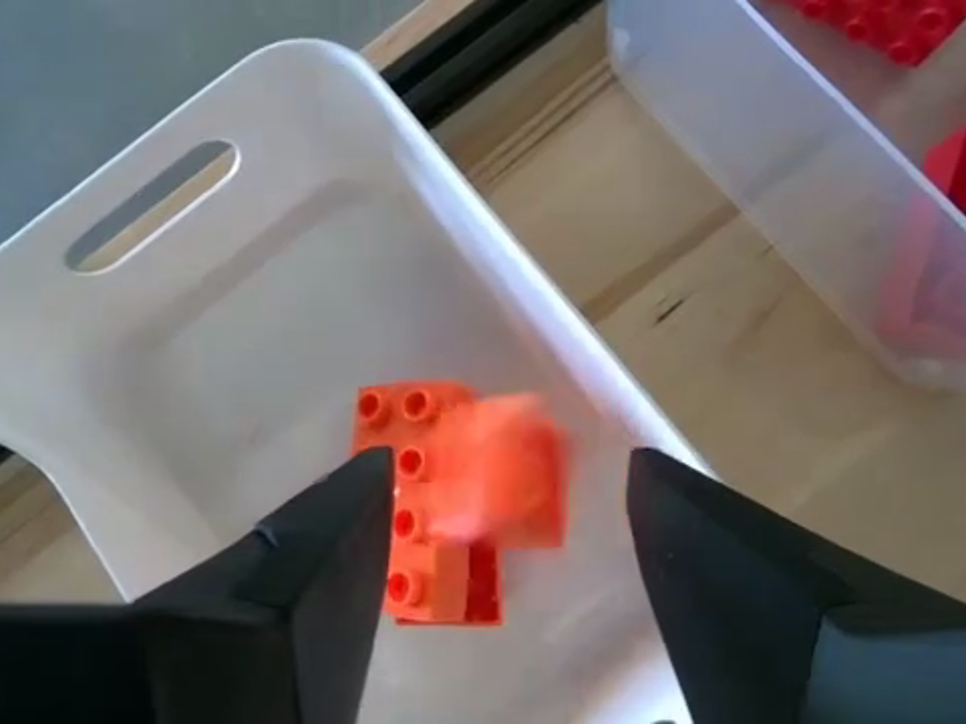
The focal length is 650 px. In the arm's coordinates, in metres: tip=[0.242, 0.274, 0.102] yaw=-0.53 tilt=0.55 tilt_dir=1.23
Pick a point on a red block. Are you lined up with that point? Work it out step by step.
Red block: pixel (902, 29)
Going straight down, the gripper lands at: (528, 484)
Error right in the image ~ 0.127 m
Error up in the image ~ 0.150 m
Image right, in the arm's axes = (cos(yaw), sin(yaw)) = (cos(-0.53), sin(-0.53)) = (0.863, -0.506)
Image up, in the arm's axes = (-sin(yaw), cos(yaw)) = (0.506, 0.863)
Move = error right * image right + error up * image up = 0.127 * (0.863, -0.506) + 0.150 * (0.506, 0.863) = (0.186, 0.065) m
Target = tip + move = (0.242, 0.274) + (0.186, 0.065) = (0.428, 0.339) m
Length of the move = sqrt(0.186**2 + 0.065**2) = 0.197 m
Lined up (within 0.02 m)? 0.197 >= 0.02, so no
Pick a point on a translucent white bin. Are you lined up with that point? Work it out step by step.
Translucent white bin: pixel (808, 121)
Going straight down, the gripper lands at: (528, 484)
Error right in the image ~ 0.071 m
Error up in the image ~ 0.088 m
Image right, in the arm's axes = (cos(yaw), sin(yaw)) = (cos(-0.53), sin(-0.53)) = (0.863, -0.506)
Image up, in the arm's axes = (-sin(yaw), cos(yaw)) = (0.506, 0.863)
Move = error right * image right + error up * image up = 0.071 * (0.863, -0.506) + 0.088 * (0.506, 0.863) = (0.106, 0.040) m
Target = tip + move = (0.242, 0.274) + (0.106, 0.040) = (0.348, 0.314) m
Length of the move = sqrt(0.106**2 + 0.040**2) = 0.113 m
Lined up (within 0.02 m)? 0.113 >= 0.02, so no
